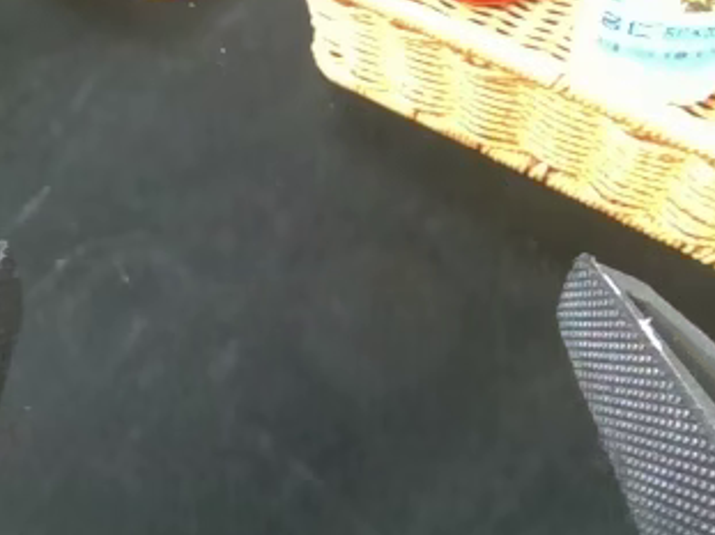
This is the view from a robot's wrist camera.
Question: I'd like to know which is nearer the camera: point [44, 194] or point [431, 292]. Tell me briefly.
Answer: Point [431, 292] is in front.

Question: I'd like the distance from the camera to point [129, 42]. Tell me briefly.
Answer: Roughly 15 inches from the viewpoint.

Question: If I'm looking through this camera, how far away is point [539, 430]? Tell me briefly.
Answer: About 11 inches.

Question: Point [325, 377] is how far from point [129, 42]? Tell me briefly.
Answer: Roughly 9 inches.

Question: I want to know how far point [325, 533] is from the camera. Tell me briefly.
Answer: The camera is 11 inches from point [325, 533].

Question: From the viewpoint of this shot, is point [396, 380] under 5.6 inches away?
Answer: No.

